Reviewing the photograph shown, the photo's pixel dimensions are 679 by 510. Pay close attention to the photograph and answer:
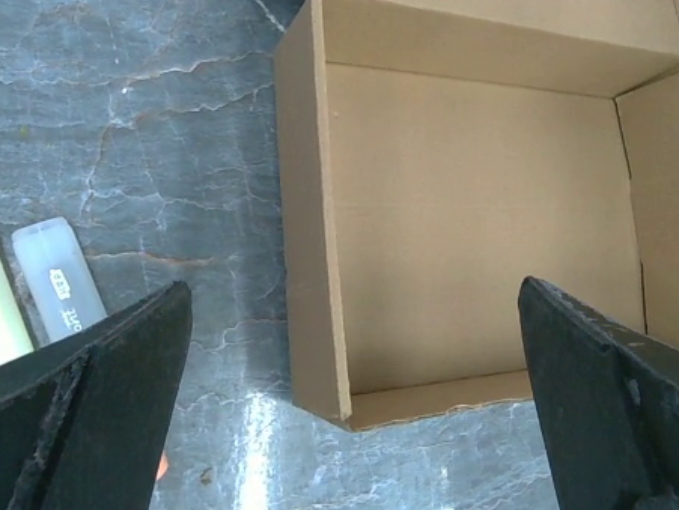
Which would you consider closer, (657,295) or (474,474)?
(474,474)

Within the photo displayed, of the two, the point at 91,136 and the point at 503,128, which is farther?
the point at 503,128

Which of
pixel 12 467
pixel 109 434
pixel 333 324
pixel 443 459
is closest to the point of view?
pixel 12 467

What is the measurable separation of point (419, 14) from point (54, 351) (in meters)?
0.243

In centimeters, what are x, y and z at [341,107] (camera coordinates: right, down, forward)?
(0.1, -8.1, 32.0)

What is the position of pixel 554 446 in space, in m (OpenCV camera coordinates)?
(0.045, 0.040, 0.124)

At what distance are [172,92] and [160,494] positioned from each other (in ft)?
0.608

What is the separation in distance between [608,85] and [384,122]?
0.558 feet

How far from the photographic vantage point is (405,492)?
0.315 metres

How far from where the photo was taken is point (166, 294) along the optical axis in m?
0.136

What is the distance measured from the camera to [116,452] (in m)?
0.107

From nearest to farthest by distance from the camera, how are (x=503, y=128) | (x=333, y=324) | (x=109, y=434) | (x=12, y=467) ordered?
(x=12, y=467), (x=109, y=434), (x=333, y=324), (x=503, y=128)

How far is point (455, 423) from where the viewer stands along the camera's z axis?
0.331 meters

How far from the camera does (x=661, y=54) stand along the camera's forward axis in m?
0.348

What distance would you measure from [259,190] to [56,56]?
110 millimetres

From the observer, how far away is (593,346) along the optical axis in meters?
0.101

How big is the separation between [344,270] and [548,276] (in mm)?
140

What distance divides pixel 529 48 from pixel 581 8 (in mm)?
39

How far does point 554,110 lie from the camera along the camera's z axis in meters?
0.383

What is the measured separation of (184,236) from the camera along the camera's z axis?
0.282 metres

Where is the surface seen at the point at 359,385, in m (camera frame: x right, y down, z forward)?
(0.010, 0.067, 0.309)

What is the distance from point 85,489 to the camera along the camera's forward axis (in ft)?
0.313

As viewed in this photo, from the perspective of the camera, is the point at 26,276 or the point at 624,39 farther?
the point at 624,39
